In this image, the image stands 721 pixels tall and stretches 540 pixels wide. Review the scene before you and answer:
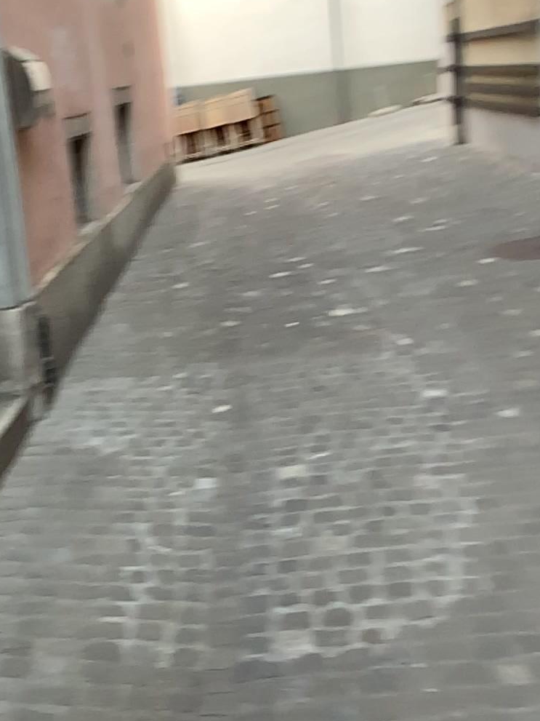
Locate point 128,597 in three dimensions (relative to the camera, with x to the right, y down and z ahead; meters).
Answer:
(-0.38, 0.64, 3.20)

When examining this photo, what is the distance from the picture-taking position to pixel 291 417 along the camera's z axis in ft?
15.0

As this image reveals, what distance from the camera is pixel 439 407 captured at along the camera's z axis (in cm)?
452

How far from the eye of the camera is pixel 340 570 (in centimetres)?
330

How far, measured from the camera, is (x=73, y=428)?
4474mm

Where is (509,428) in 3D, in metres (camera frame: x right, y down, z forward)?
(0.84, 0.24, 4.21)

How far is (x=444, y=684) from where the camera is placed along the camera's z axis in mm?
2718

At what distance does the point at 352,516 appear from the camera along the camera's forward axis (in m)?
3.65

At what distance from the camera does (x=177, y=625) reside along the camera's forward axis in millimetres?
3061

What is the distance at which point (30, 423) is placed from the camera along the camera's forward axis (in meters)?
4.48

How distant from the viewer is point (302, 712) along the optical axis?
105 inches
